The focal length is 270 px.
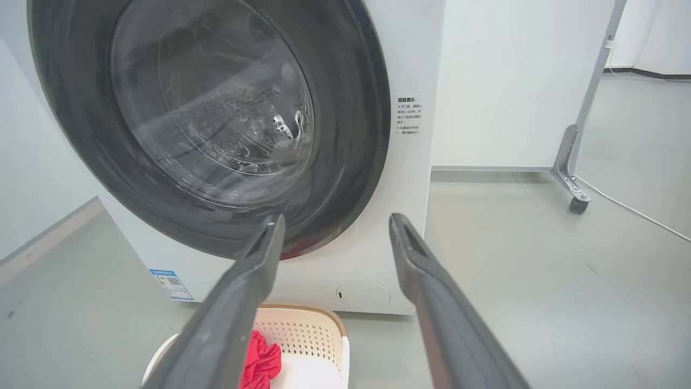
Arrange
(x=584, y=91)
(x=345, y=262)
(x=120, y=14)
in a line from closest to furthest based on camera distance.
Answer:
(x=120, y=14) → (x=345, y=262) → (x=584, y=91)

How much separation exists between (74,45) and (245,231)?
329 millimetres

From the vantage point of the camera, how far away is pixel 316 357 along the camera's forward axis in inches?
19.99

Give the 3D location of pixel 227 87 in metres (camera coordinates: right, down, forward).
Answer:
(-0.174, -0.186, 0.382)

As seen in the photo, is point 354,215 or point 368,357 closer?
point 354,215

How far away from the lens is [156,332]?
635 millimetres

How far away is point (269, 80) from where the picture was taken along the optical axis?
35.7 cm

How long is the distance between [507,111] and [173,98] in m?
0.926

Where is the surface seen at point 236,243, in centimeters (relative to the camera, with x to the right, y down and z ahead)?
(-18.8, 4.9, 45.3)

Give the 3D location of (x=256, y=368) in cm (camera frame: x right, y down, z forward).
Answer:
(-15.4, 26.2, 44.8)

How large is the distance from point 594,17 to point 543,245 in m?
0.644

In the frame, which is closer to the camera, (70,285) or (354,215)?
(354,215)

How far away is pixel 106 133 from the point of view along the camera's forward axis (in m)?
0.386

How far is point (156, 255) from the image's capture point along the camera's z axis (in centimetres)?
55.6

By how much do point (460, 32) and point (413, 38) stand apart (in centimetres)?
63.2

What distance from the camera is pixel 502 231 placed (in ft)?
2.646

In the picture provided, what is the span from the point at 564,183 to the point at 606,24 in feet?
1.536

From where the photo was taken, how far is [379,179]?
1.179 feet

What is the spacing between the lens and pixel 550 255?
0.704 metres

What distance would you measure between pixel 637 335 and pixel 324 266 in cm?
64.5

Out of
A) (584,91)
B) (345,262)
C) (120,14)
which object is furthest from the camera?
(584,91)

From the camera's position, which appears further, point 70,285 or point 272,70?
point 70,285

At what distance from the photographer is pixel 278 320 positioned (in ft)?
1.599
